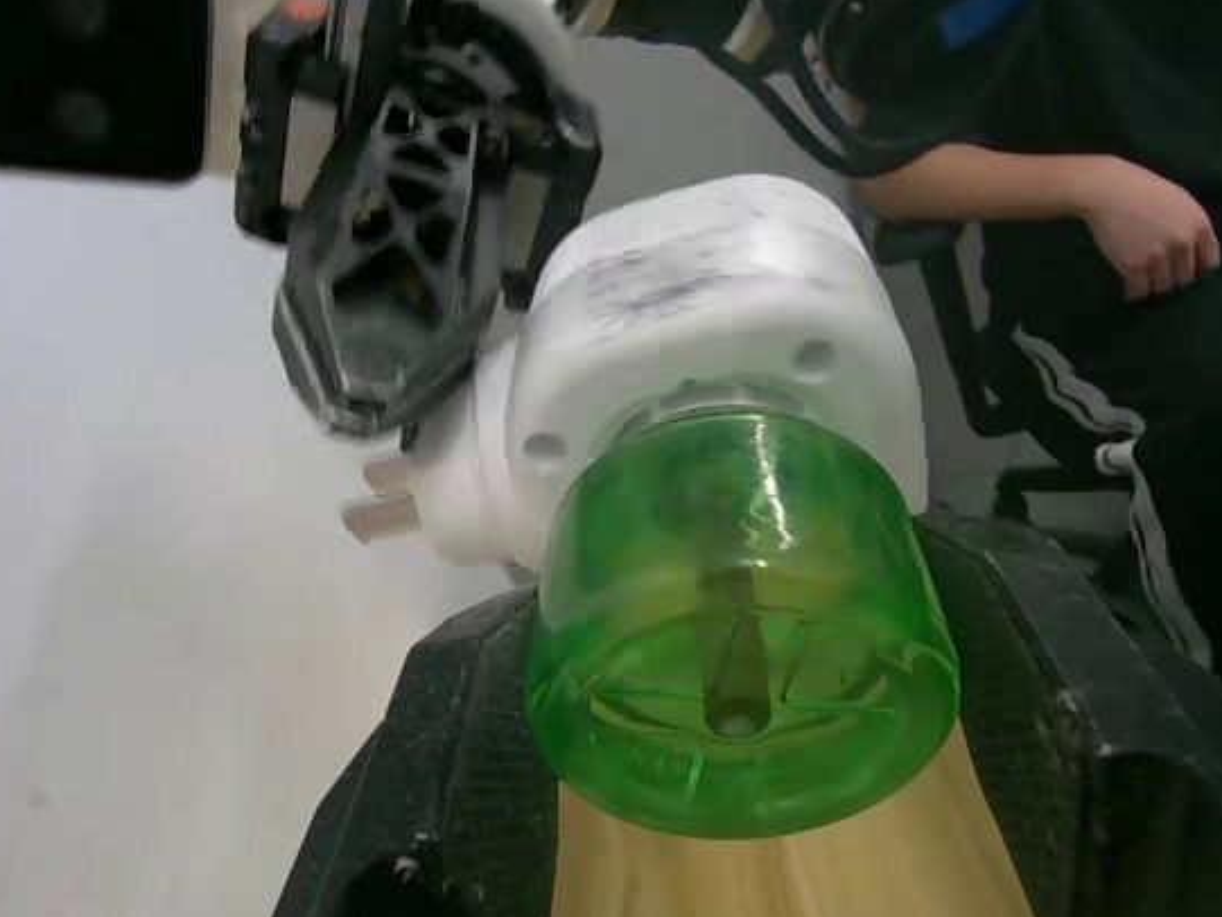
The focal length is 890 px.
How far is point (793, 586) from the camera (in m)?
0.08
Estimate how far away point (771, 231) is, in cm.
10.7
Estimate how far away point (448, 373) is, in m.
0.12
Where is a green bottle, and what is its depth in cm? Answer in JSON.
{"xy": [742, 660], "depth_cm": 8.2}
